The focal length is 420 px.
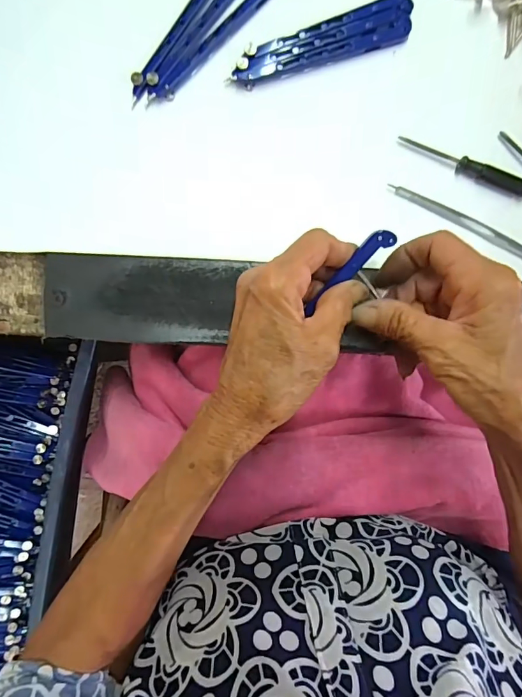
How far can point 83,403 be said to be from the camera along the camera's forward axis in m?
0.369

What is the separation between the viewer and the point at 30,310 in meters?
0.262

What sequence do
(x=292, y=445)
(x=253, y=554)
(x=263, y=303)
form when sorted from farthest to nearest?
(x=292, y=445)
(x=253, y=554)
(x=263, y=303)

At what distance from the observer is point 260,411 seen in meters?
0.201

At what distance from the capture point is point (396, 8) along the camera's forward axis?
0.919 feet

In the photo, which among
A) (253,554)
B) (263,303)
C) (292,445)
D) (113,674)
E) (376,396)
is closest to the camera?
(263,303)

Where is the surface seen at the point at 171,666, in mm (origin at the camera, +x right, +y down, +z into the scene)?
(-48, 170, 223)

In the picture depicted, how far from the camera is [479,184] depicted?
0.281 meters

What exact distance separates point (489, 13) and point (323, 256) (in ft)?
0.767

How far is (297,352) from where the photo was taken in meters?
0.200

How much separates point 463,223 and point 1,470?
42.2cm

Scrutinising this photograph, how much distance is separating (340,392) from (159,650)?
21.6 cm

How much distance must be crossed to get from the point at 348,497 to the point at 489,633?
0.107 meters

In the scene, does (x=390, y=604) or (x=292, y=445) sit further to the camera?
(x=292, y=445)

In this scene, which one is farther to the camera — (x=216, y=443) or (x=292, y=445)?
(x=292, y=445)

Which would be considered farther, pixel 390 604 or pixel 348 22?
pixel 348 22

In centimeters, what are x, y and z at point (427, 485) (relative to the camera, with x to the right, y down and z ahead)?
(12.6, 10.4, 31.6)

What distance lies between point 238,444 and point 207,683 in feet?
0.394

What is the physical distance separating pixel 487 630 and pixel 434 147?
29.8 centimetres

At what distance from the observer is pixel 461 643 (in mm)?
217

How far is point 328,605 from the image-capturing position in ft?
0.778

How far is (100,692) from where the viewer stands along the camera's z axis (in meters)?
0.216

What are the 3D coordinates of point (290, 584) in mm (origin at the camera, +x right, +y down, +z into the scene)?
(18, 142, 252)
